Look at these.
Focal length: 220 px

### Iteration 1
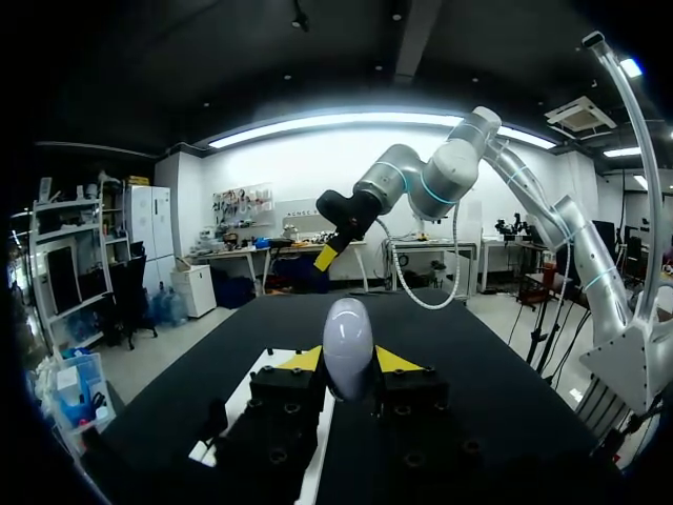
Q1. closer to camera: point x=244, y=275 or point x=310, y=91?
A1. Point x=310, y=91

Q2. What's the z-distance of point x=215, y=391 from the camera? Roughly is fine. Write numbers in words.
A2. Twenty-seven centimetres

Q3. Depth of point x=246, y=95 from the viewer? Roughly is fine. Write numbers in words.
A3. Two hundred thirty-two centimetres


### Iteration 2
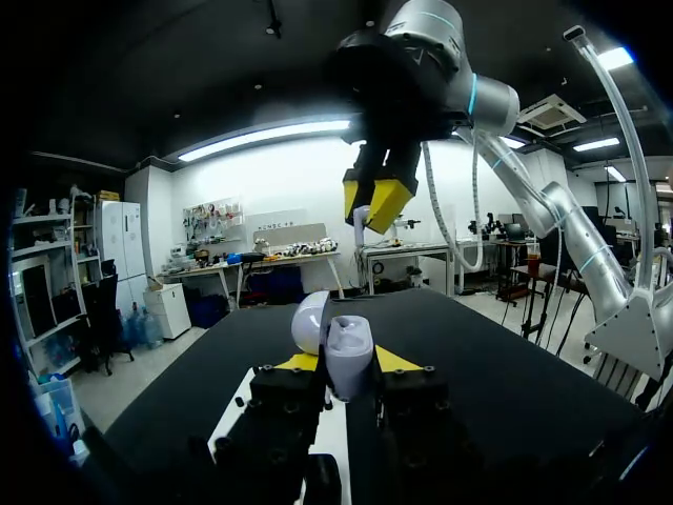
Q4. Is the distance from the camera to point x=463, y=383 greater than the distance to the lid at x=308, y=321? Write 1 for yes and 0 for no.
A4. 1

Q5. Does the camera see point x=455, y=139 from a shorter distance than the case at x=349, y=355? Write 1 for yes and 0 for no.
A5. 0


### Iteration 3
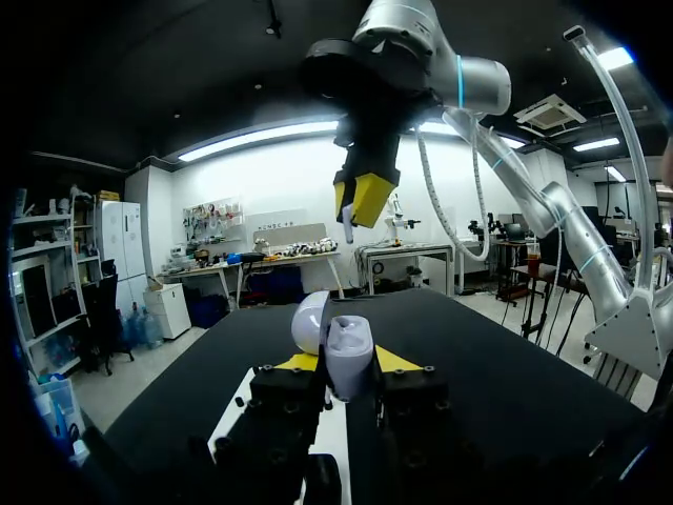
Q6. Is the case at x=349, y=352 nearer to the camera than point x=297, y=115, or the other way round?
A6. The case at x=349, y=352

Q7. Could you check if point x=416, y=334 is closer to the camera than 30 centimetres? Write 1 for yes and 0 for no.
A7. 0

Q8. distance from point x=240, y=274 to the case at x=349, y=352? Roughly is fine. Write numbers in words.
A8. Two hundred seventy-six centimetres

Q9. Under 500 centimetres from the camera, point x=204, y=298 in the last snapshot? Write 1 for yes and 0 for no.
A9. 1


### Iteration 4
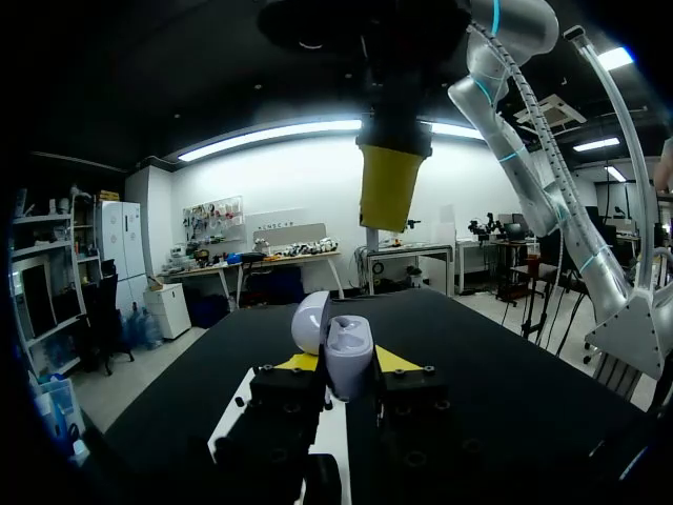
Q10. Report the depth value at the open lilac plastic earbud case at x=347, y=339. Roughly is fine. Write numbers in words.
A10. Ten centimetres

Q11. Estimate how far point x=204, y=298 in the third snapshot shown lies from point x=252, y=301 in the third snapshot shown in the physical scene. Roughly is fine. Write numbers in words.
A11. Seventy-seven centimetres


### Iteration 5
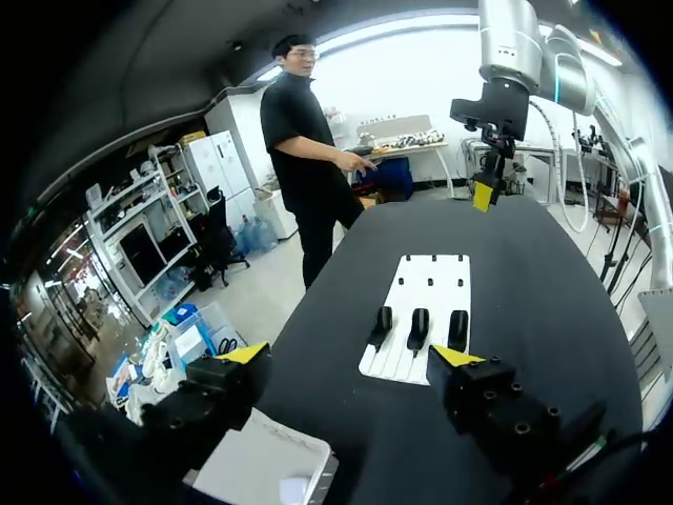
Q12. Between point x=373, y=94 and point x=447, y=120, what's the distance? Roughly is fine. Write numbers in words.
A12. One hundred seven centimetres

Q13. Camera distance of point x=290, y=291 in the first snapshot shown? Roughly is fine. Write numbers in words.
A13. Two hundred seventy-three centimetres

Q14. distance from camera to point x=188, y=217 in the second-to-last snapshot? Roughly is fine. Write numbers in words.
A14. Two hundred eighty-four centimetres

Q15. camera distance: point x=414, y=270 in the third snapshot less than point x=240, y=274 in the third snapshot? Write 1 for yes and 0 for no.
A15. 0

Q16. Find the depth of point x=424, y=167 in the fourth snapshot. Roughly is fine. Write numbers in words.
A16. Three hundred two centimetres

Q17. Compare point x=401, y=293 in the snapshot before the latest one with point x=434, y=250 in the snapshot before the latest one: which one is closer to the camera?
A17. Point x=401, y=293 in the snapshot before the latest one

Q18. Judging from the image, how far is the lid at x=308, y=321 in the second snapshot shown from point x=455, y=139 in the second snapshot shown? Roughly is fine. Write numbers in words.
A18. Four hundred four centimetres

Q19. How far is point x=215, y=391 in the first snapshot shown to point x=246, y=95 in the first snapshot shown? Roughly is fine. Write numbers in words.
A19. Three hundred sixty-nine centimetres

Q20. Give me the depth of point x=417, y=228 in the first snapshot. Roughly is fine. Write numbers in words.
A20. Two hundred eighty-six centimetres

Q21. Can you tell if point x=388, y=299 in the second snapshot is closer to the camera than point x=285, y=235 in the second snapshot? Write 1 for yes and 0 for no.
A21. 1

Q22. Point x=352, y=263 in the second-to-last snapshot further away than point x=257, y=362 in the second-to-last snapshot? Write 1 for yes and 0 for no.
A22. 1

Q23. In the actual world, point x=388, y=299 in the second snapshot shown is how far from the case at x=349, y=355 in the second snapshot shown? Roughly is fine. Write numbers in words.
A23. Sixty centimetres

